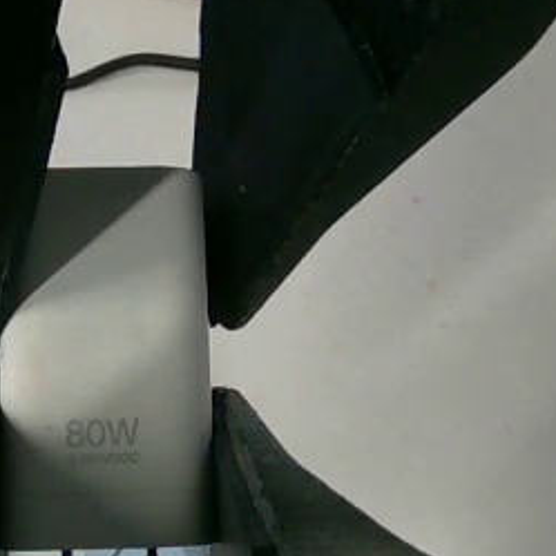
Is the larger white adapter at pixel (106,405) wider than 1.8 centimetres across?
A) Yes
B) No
A)
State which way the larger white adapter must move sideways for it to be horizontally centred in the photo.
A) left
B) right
B)
